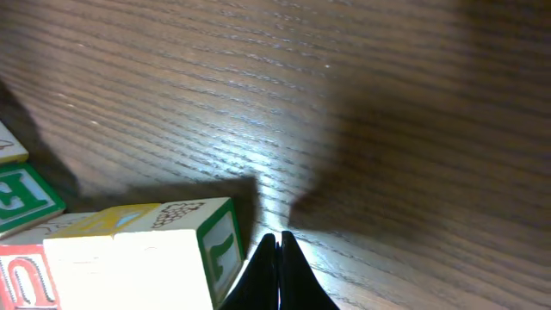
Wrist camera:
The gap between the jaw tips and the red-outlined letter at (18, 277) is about 97 mm.
